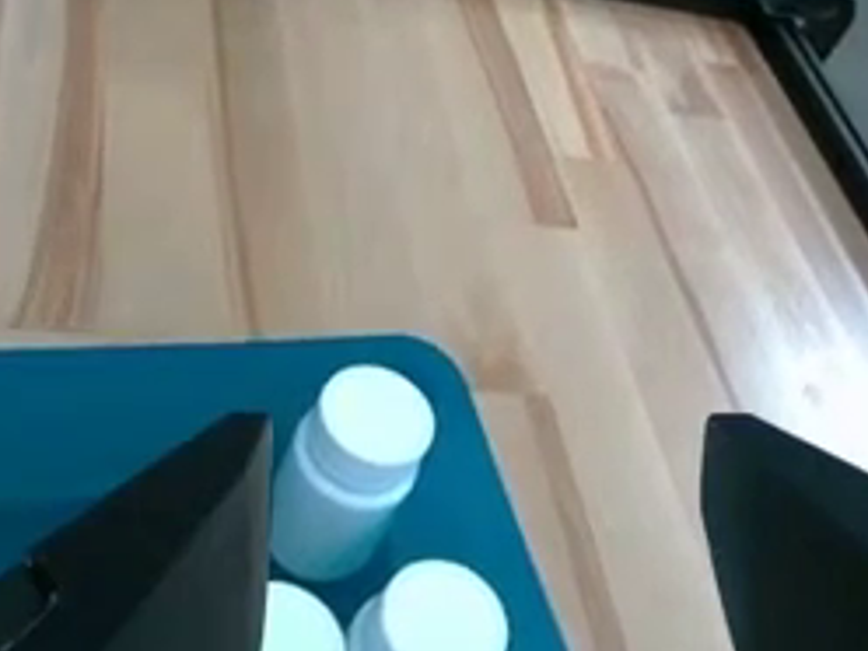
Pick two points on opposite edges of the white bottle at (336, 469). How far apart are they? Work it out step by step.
Actual span ≈ 3.7 cm
Edges: (291, 447), (401, 502)
Span in pixels = sqrt((401 - 291)^2 + (502 - 447)^2) = 123 px
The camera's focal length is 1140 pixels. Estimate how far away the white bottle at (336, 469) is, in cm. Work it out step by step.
Distance = focal length * actual span / span in pixels = 1140 * 3.7 / 123 = 34.3 cm
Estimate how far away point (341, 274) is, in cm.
47.1
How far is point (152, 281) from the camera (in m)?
0.435
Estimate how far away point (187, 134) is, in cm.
49.5
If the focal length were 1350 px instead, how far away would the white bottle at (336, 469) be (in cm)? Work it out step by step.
Distance = focal length * actual span / span in pixels = 1350 * 3.7 / 123 = 40.6 cm
